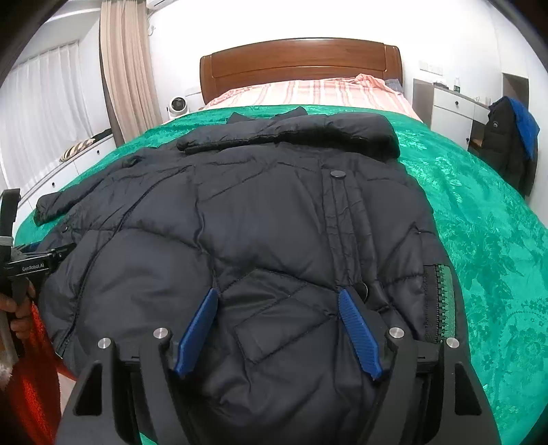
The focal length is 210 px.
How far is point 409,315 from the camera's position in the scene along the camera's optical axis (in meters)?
0.083

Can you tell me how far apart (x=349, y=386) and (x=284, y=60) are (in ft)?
6.725

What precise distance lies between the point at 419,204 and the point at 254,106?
1.179 m

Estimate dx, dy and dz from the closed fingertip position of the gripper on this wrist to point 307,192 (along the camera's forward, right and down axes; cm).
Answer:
(2.8, 2.2, -6.9)

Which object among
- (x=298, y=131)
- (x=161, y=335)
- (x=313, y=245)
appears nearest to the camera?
(x=161, y=335)

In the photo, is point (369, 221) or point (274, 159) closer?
point (369, 221)

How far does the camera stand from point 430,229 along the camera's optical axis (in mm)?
117

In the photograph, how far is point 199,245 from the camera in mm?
131

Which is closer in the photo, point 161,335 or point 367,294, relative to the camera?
point 161,335

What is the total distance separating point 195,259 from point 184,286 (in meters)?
0.020

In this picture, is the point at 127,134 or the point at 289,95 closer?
the point at 289,95

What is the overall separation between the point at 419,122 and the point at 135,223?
1.138 meters

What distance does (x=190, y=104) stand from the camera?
1.865 m

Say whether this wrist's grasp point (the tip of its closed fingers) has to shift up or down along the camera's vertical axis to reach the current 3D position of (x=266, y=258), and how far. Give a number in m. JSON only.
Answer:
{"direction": "up", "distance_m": 0.023}

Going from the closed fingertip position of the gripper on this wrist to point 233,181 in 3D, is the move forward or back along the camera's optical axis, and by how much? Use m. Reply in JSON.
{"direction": "forward", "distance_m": 0.047}

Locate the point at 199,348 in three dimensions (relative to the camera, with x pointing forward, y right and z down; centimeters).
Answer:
(7.5, -3.3, 4.8)

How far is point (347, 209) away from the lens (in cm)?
14.6

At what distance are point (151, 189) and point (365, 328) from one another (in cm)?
22.1

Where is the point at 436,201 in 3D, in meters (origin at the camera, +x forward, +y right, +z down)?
(0.212, 0.207, -0.044)

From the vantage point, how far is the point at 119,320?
0.301 feet

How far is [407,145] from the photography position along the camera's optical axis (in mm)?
353

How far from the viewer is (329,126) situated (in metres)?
0.232

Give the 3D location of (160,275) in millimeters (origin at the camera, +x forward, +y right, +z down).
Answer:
(115, -73, 25)

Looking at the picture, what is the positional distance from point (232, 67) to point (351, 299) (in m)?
2.173

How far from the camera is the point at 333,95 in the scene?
1200mm

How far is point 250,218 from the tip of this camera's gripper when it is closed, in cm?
5.4

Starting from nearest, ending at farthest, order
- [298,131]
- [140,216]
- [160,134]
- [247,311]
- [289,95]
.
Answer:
[247,311] < [140,216] < [298,131] < [160,134] < [289,95]
